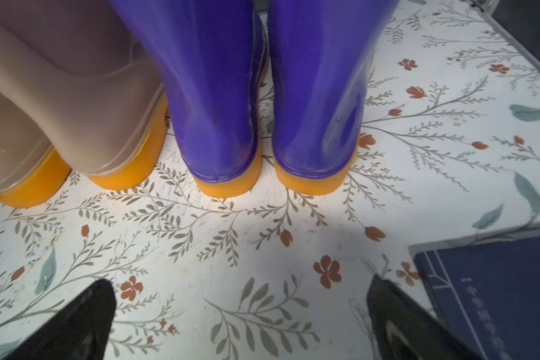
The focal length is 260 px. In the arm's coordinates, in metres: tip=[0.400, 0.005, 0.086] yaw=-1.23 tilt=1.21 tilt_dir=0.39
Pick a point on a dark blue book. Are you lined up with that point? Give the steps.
Dark blue book: at (533, 300)
Where the gripper would land if lowered straight down: (262, 336)
Gap right in the image ≈ 0.137 m
Gap up in the image ≈ 0.010 m
Image right, in the arm's axes = (cos(yaw), sin(yaw)) = (cos(-1.23), sin(-1.23)) = (0.334, -0.942)
Image up, in the arm's axes = (-sin(yaw), cos(yaw)) = (0.942, 0.334)
Move = gap right * image right + gap up * image up = 0.137 * (0.334, -0.942) + 0.010 * (0.942, 0.334) = (0.055, -0.126) m
Goal = tip + move = (0.400, 0.005) + (0.055, -0.126) = (0.455, -0.121) m
Length of the move = sqrt(0.055^2 + (-0.126)^2) = 0.137 m
Lined up (within 0.02 m)? 0.137 >= 0.02, so no
